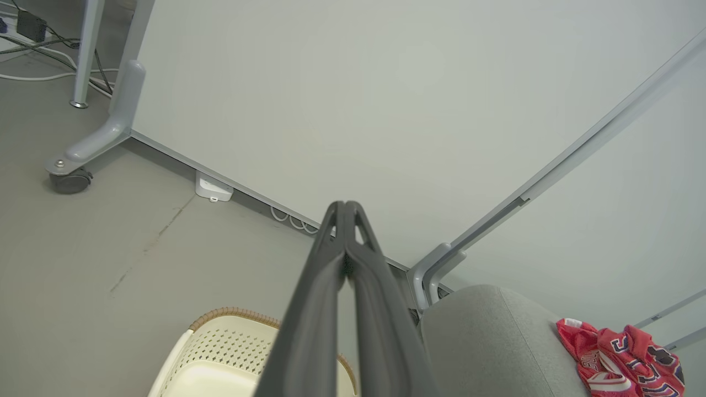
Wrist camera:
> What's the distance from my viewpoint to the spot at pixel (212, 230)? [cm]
66.8cm.
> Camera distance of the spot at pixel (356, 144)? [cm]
67.2cm or so.
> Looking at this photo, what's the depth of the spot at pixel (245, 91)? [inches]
I'd estimate 23.5in.
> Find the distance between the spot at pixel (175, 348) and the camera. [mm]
The camera is 310mm from the spot at pixel (175, 348).
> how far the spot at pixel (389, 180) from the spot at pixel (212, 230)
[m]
Just about 0.469m.
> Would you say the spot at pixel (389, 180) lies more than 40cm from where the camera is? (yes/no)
yes
